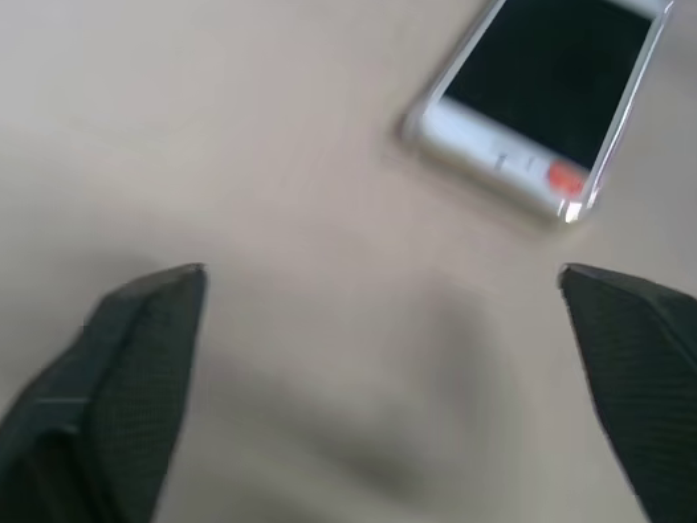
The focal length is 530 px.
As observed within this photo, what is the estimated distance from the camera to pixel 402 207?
144 millimetres

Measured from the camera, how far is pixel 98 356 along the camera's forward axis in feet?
0.209

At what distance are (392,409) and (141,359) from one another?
2.45 inches

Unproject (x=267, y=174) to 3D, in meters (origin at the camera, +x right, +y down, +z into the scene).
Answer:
(-0.022, -0.024, 0.141)

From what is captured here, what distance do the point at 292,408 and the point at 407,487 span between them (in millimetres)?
29

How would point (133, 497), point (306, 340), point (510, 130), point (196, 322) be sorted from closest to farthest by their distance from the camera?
1. point (133, 497)
2. point (196, 322)
3. point (306, 340)
4. point (510, 130)

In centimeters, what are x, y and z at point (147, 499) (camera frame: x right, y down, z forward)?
(-2.7, 3.2, 6.9)

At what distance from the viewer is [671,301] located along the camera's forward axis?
74 mm

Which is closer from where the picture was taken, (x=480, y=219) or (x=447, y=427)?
(x=447, y=427)

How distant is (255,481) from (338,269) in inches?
2.05

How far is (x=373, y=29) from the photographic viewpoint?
17.5 centimetres

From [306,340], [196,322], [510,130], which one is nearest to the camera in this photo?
[196,322]

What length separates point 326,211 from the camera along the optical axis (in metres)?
0.138

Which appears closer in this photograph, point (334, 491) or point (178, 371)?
point (178, 371)

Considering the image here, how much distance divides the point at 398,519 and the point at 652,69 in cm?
17.4

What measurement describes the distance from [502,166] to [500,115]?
2.0 cm

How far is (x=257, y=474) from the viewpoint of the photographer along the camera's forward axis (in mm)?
104

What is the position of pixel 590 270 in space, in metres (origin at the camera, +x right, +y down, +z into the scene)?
(0.044, 0.002, 0.096)

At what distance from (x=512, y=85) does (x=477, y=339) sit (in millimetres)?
88

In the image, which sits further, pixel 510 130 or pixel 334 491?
pixel 510 130

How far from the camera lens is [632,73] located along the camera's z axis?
0.178m

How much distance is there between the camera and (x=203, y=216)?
0.430ft

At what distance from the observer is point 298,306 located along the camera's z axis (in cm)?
12.3
